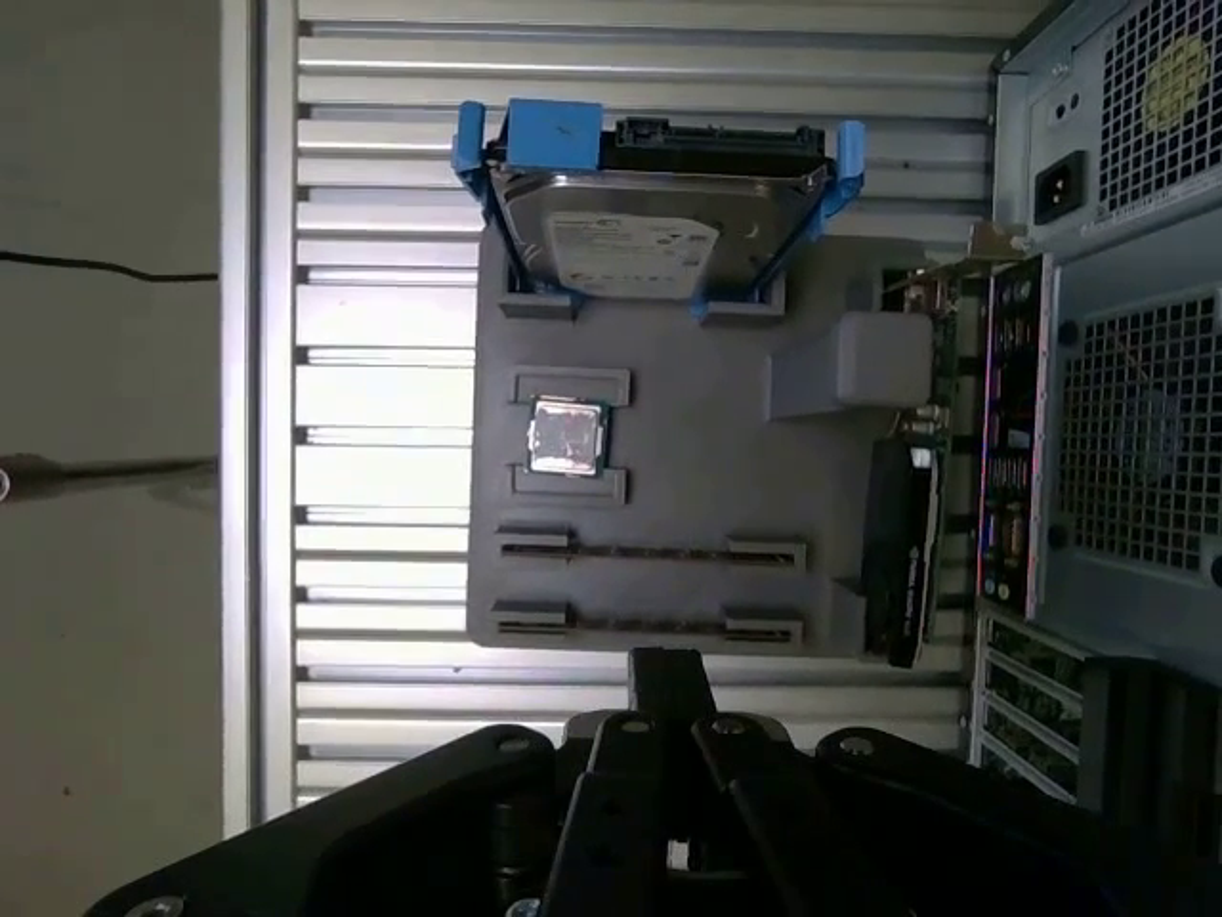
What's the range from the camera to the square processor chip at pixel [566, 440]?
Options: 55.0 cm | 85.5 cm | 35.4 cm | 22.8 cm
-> 35.4 cm
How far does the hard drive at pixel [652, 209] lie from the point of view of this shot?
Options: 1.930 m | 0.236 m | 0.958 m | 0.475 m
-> 0.236 m
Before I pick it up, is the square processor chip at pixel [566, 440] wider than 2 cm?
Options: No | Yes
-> Yes
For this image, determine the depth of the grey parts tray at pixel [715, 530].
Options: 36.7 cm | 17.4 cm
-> 36.7 cm
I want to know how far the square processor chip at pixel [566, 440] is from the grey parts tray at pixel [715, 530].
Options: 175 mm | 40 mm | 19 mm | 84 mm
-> 84 mm
